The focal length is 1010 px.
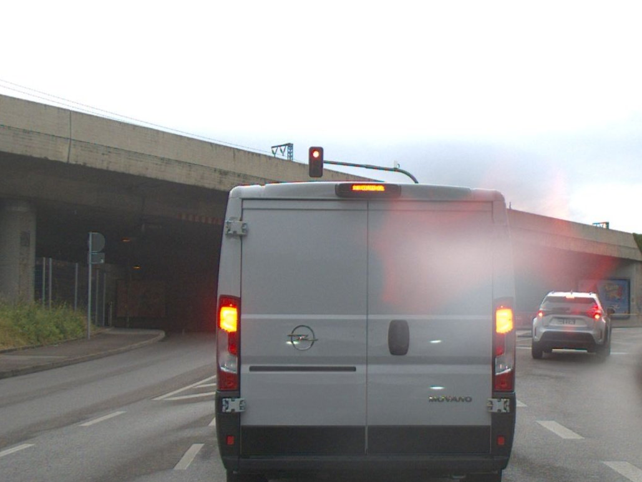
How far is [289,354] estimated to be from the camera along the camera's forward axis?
6649 millimetres

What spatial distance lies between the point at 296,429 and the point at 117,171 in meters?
31.5

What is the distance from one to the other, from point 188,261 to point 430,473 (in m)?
59.4

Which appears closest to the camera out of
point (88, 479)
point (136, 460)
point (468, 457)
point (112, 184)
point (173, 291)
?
point (468, 457)

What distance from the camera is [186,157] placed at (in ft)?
129

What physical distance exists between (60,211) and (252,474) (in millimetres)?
36617

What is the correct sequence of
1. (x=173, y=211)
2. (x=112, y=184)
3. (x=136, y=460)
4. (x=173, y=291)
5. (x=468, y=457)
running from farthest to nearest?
(x=173, y=291), (x=173, y=211), (x=112, y=184), (x=136, y=460), (x=468, y=457)

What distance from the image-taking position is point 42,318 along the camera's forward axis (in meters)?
28.1

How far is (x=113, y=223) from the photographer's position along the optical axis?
45050 mm

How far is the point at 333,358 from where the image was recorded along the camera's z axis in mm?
6655

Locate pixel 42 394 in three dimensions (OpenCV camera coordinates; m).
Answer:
(-4.39, 2.31, 16.19)

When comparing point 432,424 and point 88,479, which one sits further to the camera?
point 88,479

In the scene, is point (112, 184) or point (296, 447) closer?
point (296, 447)

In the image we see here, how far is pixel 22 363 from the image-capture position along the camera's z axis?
21410 mm

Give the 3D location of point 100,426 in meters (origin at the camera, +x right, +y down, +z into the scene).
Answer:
(-2.58, 2.08, 11.98)

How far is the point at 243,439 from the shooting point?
6597 millimetres

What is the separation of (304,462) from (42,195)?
108 ft

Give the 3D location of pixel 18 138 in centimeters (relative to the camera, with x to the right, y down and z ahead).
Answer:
(-989, -320, 3409)

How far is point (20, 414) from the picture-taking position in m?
13.1

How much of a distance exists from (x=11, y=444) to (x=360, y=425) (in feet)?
17.4

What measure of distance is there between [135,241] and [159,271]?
2235 cm

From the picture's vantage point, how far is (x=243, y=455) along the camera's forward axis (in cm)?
649

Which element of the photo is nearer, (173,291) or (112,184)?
(112,184)
